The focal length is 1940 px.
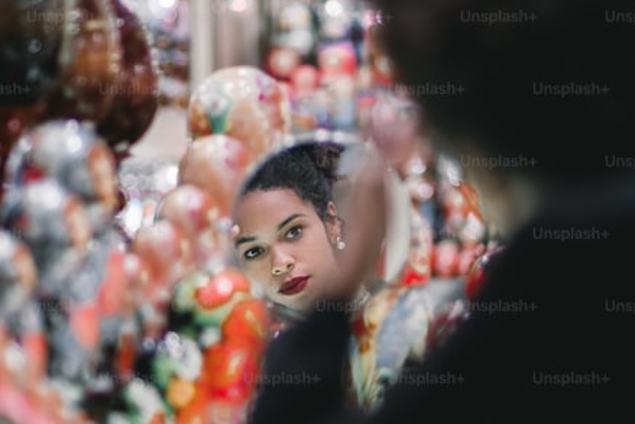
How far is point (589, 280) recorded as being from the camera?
111 centimetres

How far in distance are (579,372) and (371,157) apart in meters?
0.23

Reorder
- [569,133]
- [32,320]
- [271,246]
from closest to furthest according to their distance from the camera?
[569,133], [32,320], [271,246]

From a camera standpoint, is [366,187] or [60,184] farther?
[60,184]

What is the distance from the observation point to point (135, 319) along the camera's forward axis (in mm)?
1692

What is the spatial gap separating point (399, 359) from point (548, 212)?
0.78 metres

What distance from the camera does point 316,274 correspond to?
189cm

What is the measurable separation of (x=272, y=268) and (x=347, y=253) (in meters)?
0.65

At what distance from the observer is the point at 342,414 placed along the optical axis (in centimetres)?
119

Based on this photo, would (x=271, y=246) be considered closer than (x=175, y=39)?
Yes

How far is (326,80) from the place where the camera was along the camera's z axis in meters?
5.50

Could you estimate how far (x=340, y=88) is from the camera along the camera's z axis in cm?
546

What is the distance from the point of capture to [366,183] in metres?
1.25

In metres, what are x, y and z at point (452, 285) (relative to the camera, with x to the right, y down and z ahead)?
(0.14, 0.08, 2.08)

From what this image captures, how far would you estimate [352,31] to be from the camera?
18.2 ft

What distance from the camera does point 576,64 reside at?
3.82 feet

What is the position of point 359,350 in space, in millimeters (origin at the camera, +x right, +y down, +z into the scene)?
(41, 134, 1874)

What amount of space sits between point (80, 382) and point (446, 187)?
1.69 m

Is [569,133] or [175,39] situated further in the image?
[175,39]

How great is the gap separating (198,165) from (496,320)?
0.88m

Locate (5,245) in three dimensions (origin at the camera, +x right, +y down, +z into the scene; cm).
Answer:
(-24, 3, 149)

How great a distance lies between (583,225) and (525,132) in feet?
0.28

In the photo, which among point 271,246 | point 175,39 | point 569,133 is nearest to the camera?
point 569,133
